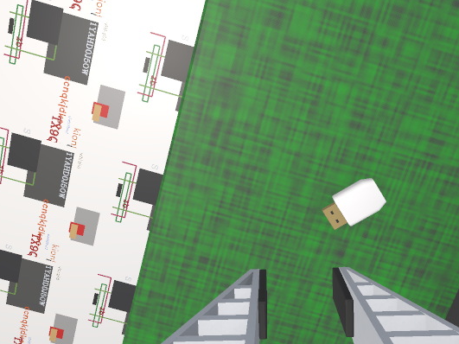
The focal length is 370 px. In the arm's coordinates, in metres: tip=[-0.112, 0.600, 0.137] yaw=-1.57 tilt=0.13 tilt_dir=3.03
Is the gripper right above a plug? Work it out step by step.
Plug: pixel (354, 203)
Going straight down, the gripper lands at: (288, 197)
Error right in the image ≈ 0.037 m
Error up in the image ≈ -0.001 m
Image right, in the arm's axes = (cos(yaw), sin(yaw)) = (cos(-1.57), sin(-1.57)) = (0.001, -1.000)
Image up, in the arm's axes = (-sin(yaw), cos(yaw)) = (1.000, 0.001)
Move = error right * image right + error up * image up = 0.037 * (0.001, -1.000) + (-0.001) * (1.000, 0.001) = (-0.001, -0.037) m
Goal = tip + move = (-0.112, 0.600) + (-0.001, -0.037) = (-0.113, 0.563) m
Distance to move = sqrt((-0.001)^2 + (-0.037)^2) = 0.037 m
Lined up (within 0.02 m)? 0.037 >= 0.02, so no
